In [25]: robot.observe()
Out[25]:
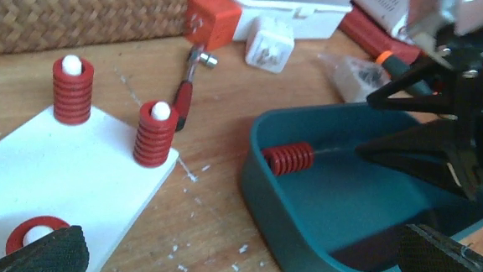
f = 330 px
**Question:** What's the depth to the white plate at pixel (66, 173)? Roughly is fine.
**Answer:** 25 cm.

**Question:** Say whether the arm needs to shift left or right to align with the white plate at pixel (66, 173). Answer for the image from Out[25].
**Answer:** Left.

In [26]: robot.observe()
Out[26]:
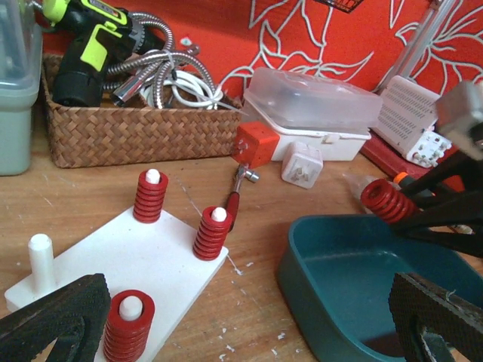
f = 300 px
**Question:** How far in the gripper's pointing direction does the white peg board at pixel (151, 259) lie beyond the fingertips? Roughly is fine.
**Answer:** 15 cm.

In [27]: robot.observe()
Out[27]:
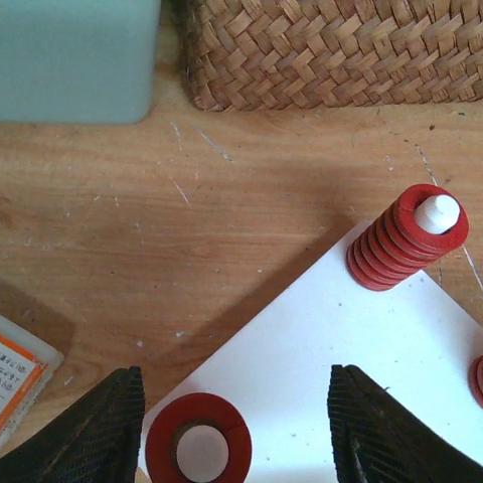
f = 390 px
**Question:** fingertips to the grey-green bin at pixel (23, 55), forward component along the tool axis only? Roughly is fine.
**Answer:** 11 cm.

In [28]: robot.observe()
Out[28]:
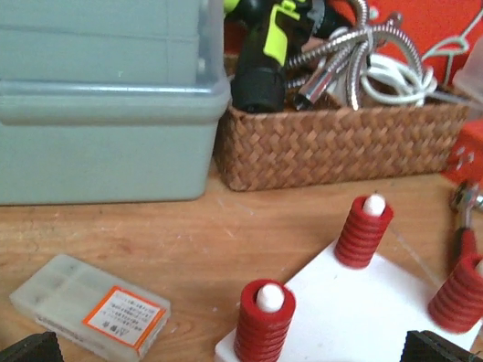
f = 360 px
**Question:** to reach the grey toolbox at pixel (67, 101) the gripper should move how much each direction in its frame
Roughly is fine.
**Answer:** 12 cm left, 4 cm up, 19 cm forward.

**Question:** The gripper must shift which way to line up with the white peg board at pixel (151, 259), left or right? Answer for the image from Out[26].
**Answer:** Left.

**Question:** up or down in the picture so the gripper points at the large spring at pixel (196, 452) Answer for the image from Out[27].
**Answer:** Down.

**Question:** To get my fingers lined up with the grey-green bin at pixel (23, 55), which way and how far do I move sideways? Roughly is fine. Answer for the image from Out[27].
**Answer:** 9 cm left.

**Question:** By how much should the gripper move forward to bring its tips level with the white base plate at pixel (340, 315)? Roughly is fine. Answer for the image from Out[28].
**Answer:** 13 cm.

